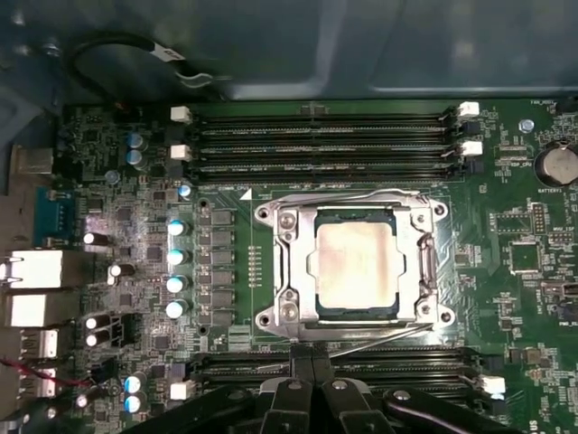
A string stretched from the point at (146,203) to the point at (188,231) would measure 3 cm.
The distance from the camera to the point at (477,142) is 18 cm.
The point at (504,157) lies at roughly 20 cm from the camera.
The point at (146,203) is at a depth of 19 cm.
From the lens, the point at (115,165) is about 19 cm away.
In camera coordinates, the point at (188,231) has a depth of 19 cm.
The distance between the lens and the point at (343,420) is 9 cm.
